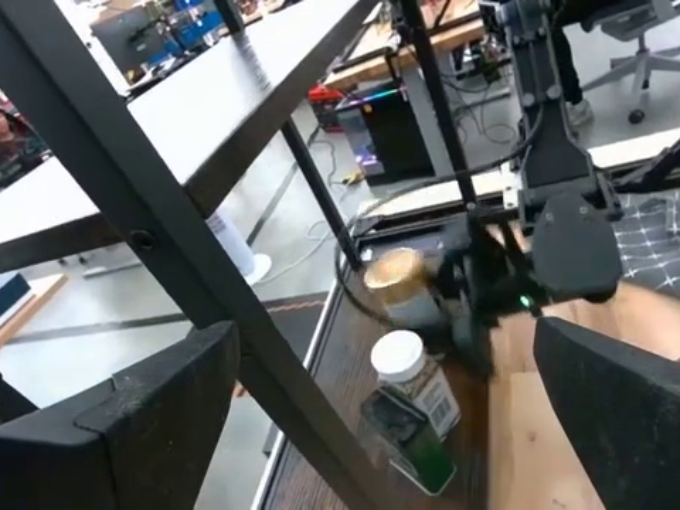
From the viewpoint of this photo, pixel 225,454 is 69 in away.
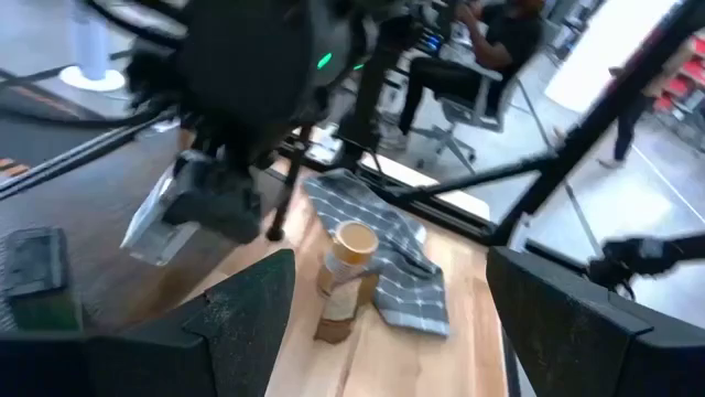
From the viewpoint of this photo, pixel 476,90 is 92 in away.
